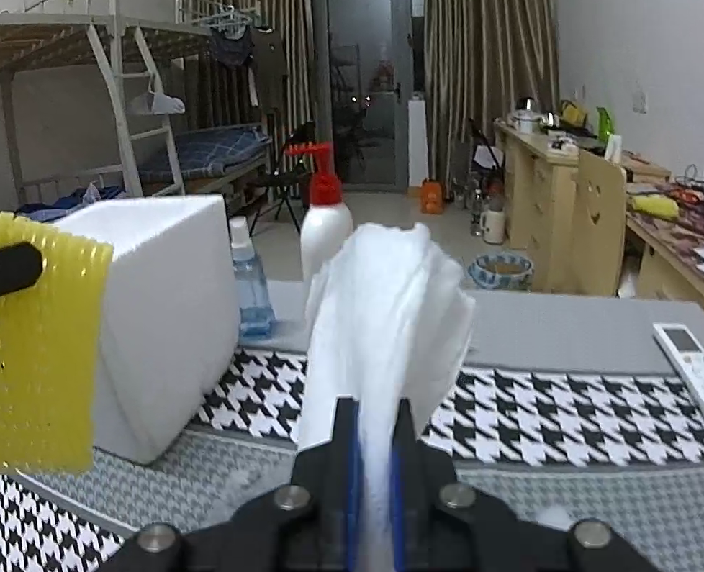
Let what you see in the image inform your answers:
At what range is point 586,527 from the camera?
5.7 centimetres

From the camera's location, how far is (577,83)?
102.56 inches

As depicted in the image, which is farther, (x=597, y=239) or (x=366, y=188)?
(x=366, y=188)

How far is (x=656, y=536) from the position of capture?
20.2 centimetres

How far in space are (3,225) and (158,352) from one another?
0.180 m

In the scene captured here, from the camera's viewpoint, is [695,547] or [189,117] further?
[189,117]

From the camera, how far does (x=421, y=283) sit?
120mm

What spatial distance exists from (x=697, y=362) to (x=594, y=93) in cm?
266.5

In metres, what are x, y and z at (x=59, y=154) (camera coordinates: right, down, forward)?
(-1.964, -0.889, 2.389)

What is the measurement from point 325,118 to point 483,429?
384.6 cm

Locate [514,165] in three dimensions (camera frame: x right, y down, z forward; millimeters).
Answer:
(967, -732, 2459)

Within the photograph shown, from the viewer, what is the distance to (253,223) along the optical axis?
3.320m

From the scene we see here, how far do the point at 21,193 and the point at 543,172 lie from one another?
2.860 meters

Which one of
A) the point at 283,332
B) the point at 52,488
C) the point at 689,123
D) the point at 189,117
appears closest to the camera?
the point at 52,488

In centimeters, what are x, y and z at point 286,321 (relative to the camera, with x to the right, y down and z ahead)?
(-7.3, 4.0, 49.2)

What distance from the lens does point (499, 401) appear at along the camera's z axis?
349mm

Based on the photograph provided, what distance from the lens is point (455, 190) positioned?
346.7cm

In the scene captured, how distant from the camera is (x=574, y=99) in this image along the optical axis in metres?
2.733

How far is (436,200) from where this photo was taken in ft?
10.843

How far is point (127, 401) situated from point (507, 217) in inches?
106.79

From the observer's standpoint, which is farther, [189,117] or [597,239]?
[189,117]

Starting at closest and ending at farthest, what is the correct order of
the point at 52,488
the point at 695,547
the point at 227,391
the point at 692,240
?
the point at 695,547 → the point at 52,488 → the point at 227,391 → the point at 692,240

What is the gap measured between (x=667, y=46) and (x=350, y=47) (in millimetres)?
2802
